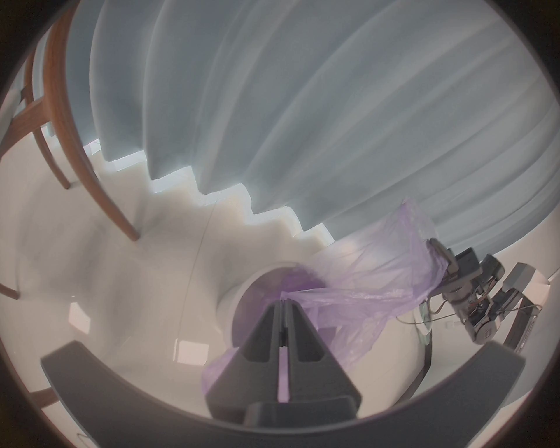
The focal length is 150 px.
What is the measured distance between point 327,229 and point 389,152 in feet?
1.44

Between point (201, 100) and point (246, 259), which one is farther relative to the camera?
point (246, 259)

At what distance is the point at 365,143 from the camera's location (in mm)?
332

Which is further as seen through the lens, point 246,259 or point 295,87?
point 246,259

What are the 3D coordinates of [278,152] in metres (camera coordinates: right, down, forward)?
(-0.004, -0.187, 0.370)

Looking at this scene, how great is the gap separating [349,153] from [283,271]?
349 millimetres

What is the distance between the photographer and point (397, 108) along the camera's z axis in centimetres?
22.3

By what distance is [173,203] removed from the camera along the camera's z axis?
408 millimetres

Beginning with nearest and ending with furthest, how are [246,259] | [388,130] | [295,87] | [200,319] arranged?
1. [295,87]
2. [388,130]
3. [200,319]
4. [246,259]

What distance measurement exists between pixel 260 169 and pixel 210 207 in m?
0.20

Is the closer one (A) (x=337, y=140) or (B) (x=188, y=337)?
(A) (x=337, y=140)

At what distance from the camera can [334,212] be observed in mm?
489

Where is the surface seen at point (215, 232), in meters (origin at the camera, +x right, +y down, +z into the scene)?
(-0.200, 0.026, 0.449)

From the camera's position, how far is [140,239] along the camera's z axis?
0.32 meters

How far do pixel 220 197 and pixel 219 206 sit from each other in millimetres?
38

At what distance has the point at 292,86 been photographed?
9.07 inches

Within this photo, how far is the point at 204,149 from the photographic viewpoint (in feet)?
1.07

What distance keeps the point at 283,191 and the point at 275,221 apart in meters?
0.20

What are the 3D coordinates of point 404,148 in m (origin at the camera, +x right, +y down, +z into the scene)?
(0.311, -0.188, 0.282)

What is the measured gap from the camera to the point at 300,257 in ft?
1.91

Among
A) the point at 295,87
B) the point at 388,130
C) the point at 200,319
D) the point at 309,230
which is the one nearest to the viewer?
the point at 295,87

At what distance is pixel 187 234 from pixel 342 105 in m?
0.49

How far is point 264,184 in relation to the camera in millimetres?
437
